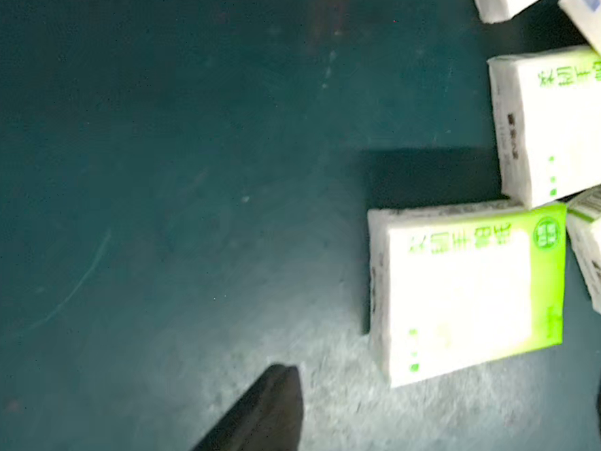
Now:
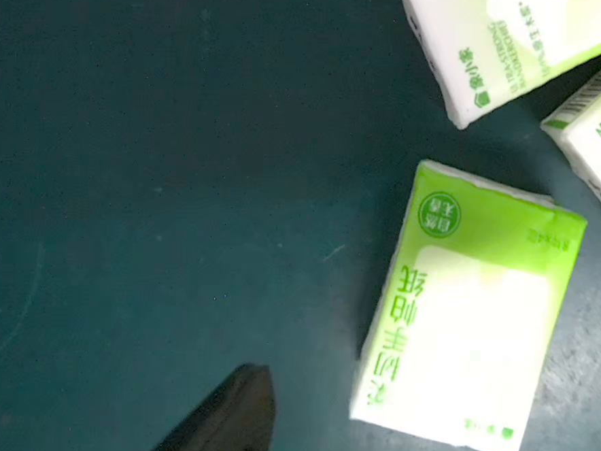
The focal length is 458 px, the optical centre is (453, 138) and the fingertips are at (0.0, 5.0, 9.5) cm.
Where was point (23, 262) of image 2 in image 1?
[88, 245]
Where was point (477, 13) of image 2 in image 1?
[563, 128]
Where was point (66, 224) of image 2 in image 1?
[152, 213]
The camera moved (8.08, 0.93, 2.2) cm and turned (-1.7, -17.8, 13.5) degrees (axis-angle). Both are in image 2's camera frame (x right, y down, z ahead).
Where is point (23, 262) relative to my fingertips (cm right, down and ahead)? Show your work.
In image 1: (88, 245)
Lens distortion: small
Corrected for the turn = (88, 245) rotated by (1.7, 17.8, -13.5) degrees = (306, 269)
Disparity in x = 306 − 23 = 283 px
Pixels from centre = 306 − 453 = -147 px
Depth = (focal length × move right − pixels from centre × move ahead) / disparity = (458 × 8.08 − (-147) × 2.2) / 283 = (3700.64 − (-323.4)) / 283 = 4024.04 / 283 = 14.2 cm
Right of the camera ≈ -13.4 cm
Down from the camera ≈ 3.6 cm
Offset = (right, down, depth) − fingertips = (-13.4, 3.6, 14.2) − (0.0, 5.0, 9.5) = (-13.4, -1.4, 4.7) cm
If I closed now, would that point be between the fingertips? no
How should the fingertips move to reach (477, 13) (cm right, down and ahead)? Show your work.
In image 1: (563, 128)
Lens distortion: small
Corrected for the turn = (563, 128) rotated by (1.7, 17.8, -13.5) degrees = (722, 65)
Disparity in x = 722 − 477 = 245 px
Pixels from centre = 722 − 453 = 269 px
Depth = (focal length × move right − pixels from centre × move ahead) / disparity = (458 × 8.08 − 269 × 2.2) / 245 = (3700.64 − 591.8) / 245 = 3108.84 / 245 = 12.7 cm
Right of the camera ≈ 0.7 cm
Down from the camera ≈ -3.3 cm
Offset = (right, down, depth) − fingertips = (0.7, -3.3, 12.7) − (0.0, 5.0, 9.5) = (0.7, -8.3, 3.2) cm
If I closed now, would that point be between the fingertips? no
